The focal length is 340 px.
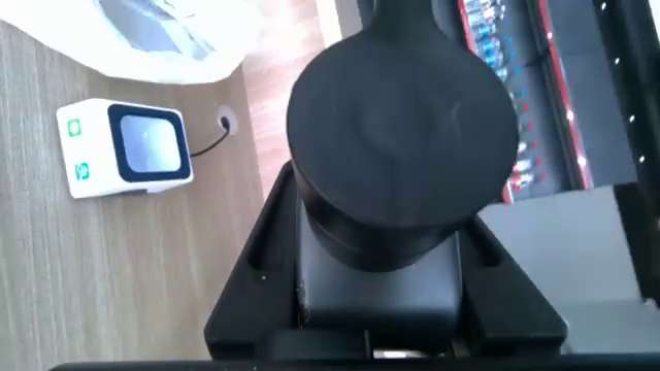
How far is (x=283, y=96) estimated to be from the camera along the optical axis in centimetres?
62.6

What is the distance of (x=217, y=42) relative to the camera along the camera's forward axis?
17.82 inches

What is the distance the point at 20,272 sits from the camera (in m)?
0.267

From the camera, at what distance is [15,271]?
0.265 metres

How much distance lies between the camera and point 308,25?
2.011 ft

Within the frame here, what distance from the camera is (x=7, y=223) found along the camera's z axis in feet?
0.877

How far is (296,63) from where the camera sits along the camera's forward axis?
621mm

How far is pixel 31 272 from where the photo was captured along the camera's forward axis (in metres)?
0.274
